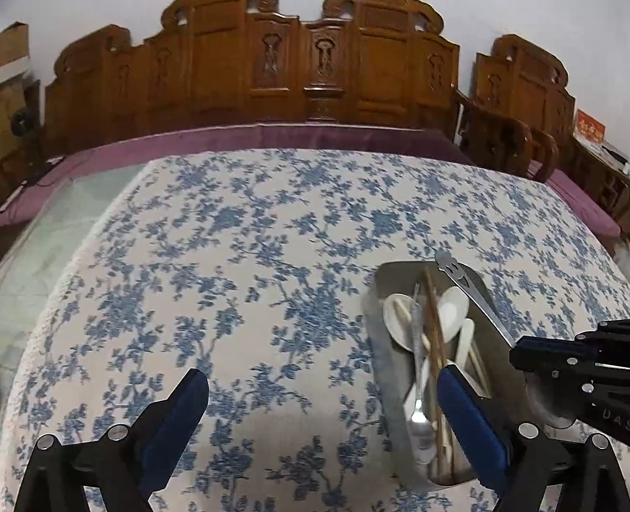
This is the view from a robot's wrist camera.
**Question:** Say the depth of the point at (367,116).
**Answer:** 114.6 cm

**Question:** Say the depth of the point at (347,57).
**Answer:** 102.6 cm

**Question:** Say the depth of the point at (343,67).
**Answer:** 104.8 cm

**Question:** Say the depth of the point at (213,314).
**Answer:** 29.1 cm

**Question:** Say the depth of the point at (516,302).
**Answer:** 31.8 cm

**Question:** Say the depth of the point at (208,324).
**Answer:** 28.2 cm

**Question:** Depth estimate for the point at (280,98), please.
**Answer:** 110.2 cm

